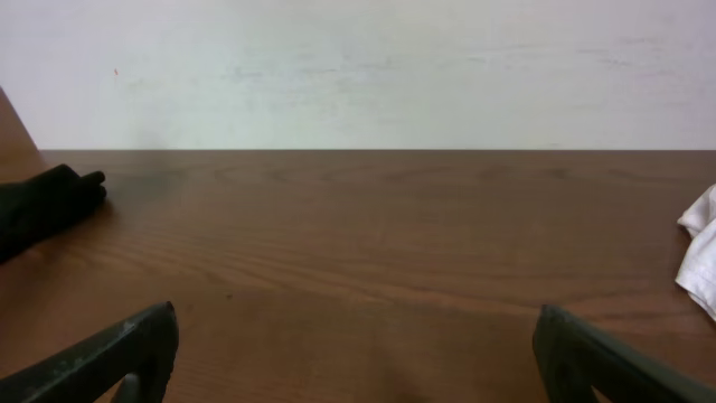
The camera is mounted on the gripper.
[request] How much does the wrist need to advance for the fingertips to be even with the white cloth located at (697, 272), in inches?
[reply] 6.6
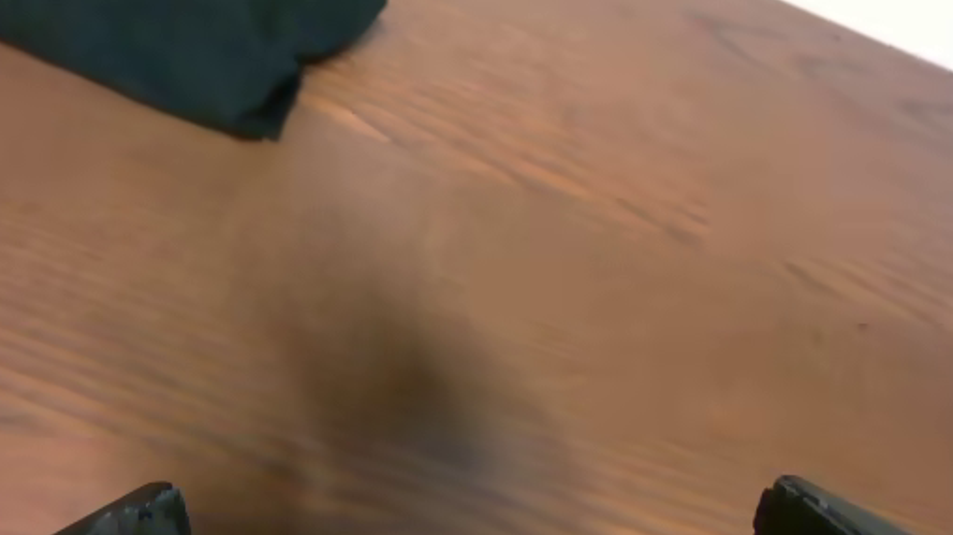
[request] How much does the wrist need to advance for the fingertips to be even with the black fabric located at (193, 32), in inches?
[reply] 8.9
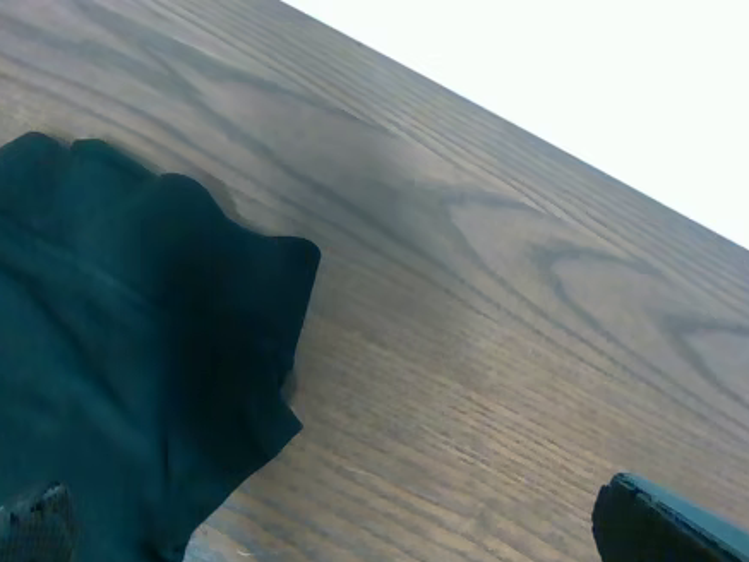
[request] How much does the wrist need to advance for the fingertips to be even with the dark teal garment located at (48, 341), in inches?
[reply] 5.4
